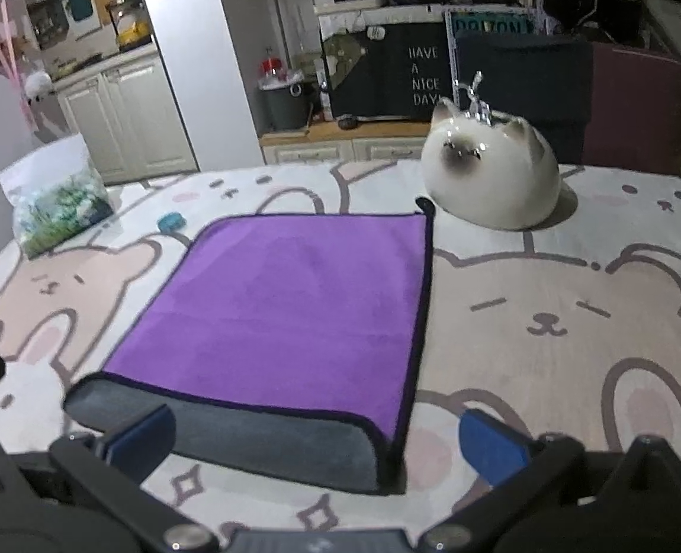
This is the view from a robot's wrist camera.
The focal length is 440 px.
Would you say the surface at (355, 19) sits under 500 cm away from the camera? (Y/N)
Y
how far away is the surface at (247, 452) from the camera in this shot
I need it in cm.
29.1 cm
What is the distance between the camera and the surface at (433, 240)? I need it in cm.
47.3 cm
The surface at (247, 452) and the surface at (355, 19): distance? I need it in cm.
207.5 cm
I need to know if the surface at (627, 552) is closer than 2 cm to the camera. (Y/N)
N
Could you estimate how far the surface at (113, 81) is from the camera? I need it in cm.
219.3 cm
Is the surface at (183, 377) further back in the scene than the surface at (492, 176)? (Y/N)
N
